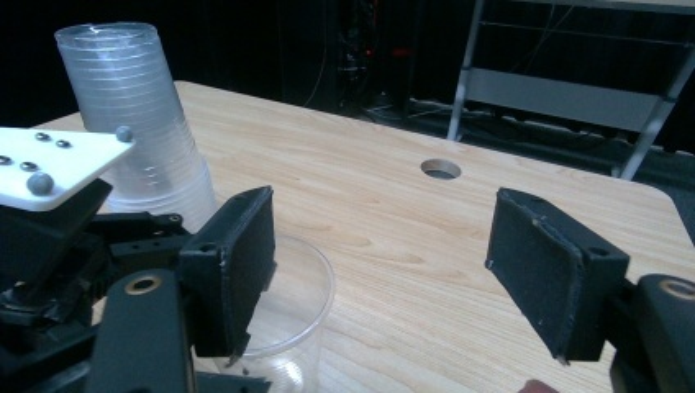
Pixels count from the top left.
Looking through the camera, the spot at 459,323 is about 0.9 feet away.
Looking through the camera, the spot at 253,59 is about 5.2 feet away.
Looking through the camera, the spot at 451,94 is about 6.9 feet away.
